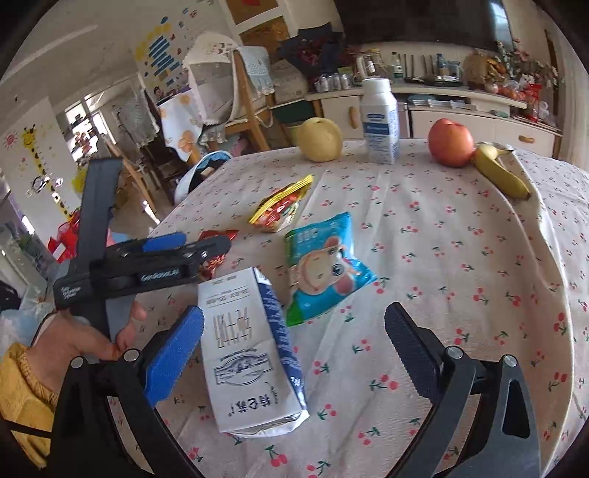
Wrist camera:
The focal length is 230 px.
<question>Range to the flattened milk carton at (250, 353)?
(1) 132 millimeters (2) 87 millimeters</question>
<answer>1</answer>
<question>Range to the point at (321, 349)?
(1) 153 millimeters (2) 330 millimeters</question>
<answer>1</answer>
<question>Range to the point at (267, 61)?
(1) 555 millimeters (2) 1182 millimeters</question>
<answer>2</answer>
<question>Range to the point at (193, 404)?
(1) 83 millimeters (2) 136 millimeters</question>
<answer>2</answer>
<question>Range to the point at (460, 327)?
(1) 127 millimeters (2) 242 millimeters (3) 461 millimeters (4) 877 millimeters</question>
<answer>1</answer>
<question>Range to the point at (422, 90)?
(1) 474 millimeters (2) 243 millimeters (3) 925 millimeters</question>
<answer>3</answer>
